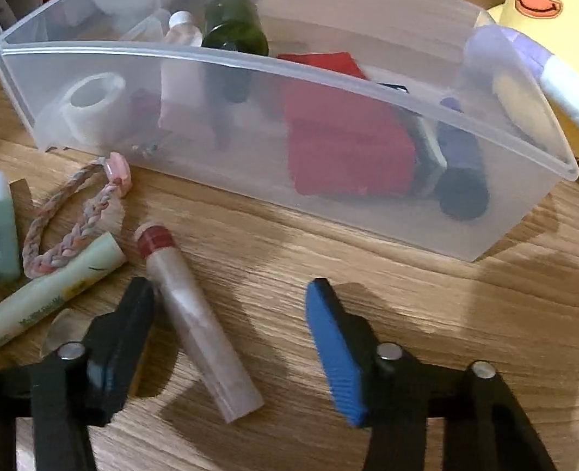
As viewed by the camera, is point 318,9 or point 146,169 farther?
point 318,9

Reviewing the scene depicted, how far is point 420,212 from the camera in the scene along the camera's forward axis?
0.422 feet

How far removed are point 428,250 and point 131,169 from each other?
0.15 m

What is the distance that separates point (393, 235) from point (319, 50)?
0.16 metres

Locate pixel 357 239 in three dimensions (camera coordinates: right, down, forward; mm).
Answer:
(31, 2, 150)

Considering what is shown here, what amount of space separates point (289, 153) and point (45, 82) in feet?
0.38

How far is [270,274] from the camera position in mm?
137

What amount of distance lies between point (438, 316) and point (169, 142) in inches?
5.45

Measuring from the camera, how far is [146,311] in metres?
0.10

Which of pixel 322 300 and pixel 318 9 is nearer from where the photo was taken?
pixel 322 300

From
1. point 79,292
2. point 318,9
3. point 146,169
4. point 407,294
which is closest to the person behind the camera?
point 79,292

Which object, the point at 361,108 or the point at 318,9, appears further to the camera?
the point at 318,9

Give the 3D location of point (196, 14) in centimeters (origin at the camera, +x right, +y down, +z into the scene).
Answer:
(-6.8, -17.6, 21.9)

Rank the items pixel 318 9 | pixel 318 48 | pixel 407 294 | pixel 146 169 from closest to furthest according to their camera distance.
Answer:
pixel 407 294
pixel 146 169
pixel 318 9
pixel 318 48

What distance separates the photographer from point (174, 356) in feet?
0.38

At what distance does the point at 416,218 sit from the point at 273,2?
0.602 feet

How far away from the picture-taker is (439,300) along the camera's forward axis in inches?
5.45

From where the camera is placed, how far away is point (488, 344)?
0.13 m

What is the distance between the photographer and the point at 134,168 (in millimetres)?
159

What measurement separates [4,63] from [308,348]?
187 mm

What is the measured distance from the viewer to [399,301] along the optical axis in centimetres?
13.7

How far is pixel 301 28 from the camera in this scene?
0.21m

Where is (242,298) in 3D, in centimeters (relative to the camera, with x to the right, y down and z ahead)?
(-1.8, 2.5, 13.1)
